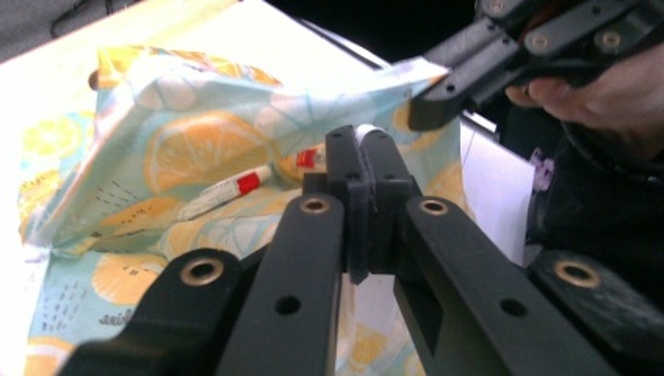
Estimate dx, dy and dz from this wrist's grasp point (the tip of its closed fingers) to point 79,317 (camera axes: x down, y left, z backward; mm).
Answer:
(88, 168, -110)

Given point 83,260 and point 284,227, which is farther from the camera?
point 83,260

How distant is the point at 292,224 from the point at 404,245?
2.9cm

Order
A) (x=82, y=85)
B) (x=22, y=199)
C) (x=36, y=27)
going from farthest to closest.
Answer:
(x=36, y=27), (x=82, y=85), (x=22, y=199)

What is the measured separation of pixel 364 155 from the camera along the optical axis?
0.345 feet

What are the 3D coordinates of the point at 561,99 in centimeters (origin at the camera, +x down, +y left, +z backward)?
(-5.0, -12.9, -19.0)

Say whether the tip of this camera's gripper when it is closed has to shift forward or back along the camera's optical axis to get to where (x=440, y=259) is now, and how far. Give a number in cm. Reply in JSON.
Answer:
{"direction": "back", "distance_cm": 4.3}

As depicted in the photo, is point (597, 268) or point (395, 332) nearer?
point (597, 268)

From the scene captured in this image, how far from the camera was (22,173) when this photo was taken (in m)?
0.280

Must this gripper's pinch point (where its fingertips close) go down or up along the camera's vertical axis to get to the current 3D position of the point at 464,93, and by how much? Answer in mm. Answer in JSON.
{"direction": "up", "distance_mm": 38}

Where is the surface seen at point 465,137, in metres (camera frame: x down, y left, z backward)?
(-0.074, -0.194, -0.491)

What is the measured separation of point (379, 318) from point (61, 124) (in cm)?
34.5

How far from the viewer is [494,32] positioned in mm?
158

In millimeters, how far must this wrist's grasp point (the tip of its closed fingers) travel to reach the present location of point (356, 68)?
450

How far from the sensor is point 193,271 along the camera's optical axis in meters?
0.064

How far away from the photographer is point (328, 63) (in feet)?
1.649

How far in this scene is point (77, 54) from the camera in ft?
1.268

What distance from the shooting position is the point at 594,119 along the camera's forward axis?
20.6cm

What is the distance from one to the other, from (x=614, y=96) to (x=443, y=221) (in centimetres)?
17.5

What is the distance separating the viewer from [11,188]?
0.271 metres

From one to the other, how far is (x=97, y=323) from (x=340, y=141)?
0.212 meters

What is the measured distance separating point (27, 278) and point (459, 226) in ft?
0.985

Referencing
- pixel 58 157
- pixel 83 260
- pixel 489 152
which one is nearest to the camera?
pixel 83 260

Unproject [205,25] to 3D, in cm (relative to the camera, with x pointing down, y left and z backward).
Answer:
(-22.6, 17.5, -47.0)

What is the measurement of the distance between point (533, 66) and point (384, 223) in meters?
0.117

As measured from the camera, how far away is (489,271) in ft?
0.199

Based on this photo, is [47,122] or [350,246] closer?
[350,246]
